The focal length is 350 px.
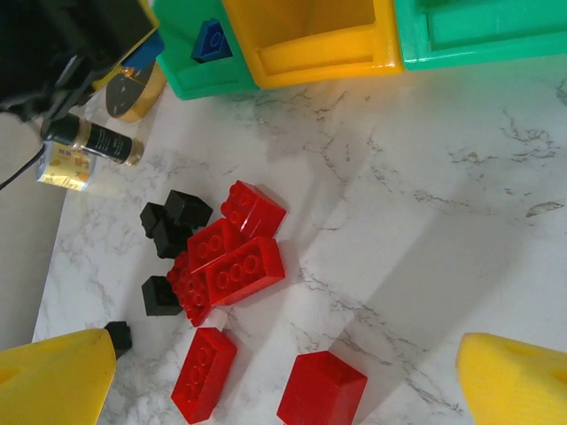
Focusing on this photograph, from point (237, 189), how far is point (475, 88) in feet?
0.57

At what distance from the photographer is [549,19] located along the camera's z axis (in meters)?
0.14

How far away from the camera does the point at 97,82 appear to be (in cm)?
21.4

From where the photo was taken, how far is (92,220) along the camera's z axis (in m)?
0.51

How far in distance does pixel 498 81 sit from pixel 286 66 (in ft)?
0.43

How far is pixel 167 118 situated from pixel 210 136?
10.2 centimetres

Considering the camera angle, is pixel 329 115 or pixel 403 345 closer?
pixel 403 345

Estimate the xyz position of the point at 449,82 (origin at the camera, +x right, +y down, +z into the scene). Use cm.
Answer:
(9.9, -7.9, 20.5)

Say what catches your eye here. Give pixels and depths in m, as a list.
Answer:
- small bottle (89, 140): 0.402 m
- loose red legos (235, 266): 0.264 m

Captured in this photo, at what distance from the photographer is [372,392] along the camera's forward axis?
0.655 ft

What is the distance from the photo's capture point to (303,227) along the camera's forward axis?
10.07 inches

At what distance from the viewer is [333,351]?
221 millimetres

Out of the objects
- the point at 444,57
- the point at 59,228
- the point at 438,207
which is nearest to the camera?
the point at 444,57

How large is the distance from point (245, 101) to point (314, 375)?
24.6 centimetres

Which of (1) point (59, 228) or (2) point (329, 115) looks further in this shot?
(1) point (59, 228)

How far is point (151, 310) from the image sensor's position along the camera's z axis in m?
0.31

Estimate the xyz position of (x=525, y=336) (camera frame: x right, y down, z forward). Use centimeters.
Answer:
(11.2, 5.6, 15.9)

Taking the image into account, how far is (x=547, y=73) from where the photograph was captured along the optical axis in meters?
0.17
